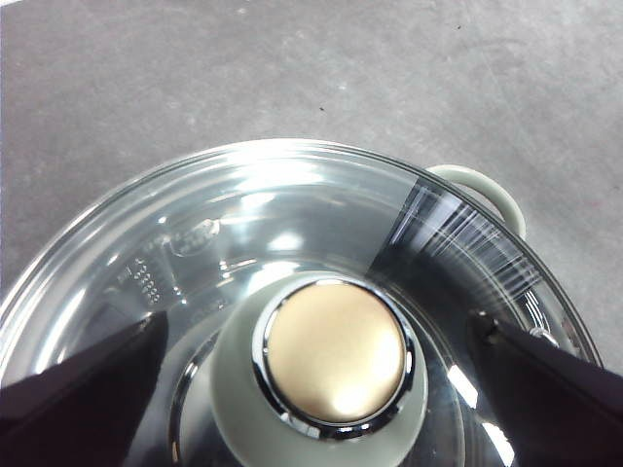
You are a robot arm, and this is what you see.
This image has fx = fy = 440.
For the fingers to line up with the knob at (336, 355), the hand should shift 0.2 in right.
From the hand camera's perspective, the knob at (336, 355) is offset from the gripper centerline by 0.2 in down.
